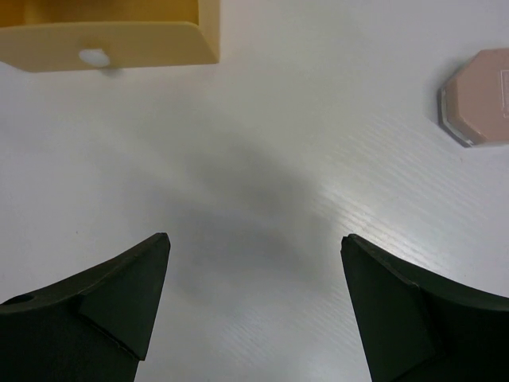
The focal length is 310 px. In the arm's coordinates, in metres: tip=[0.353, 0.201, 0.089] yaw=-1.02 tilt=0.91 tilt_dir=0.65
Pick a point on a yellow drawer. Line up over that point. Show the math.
Yellow drawer: pixel (44, 33)
Spot straight below the gripper: (272, 228)
Gap right in the image ≈ -0.150 m
Gap up in the image ≈ 0.136 m
Image right, in the arm's axes = (cos(yaw), sin(yaw)) = (cos(-1.02), sin(-1.02)) = (0.523, -0.852)
Image up, in the arm's axes = (-sin(yaw), cos(yaw)) = (0.852, 0.523)
Move = gap right × image right + gap up × image up = -0.150 × (0.523, -0.852) + 0.136 × (0.852, 0.523) = (0.037, 0.199) m
Target = tip + move = (0.353, 0.201) + (0.037, 0.199) = (0.390, 0.400) m
Length of the move = √(0.037² + 0.199²) = 0.202 m
Lined up already (within 0.02 m)? 0.202 ≥ 0.02, so no
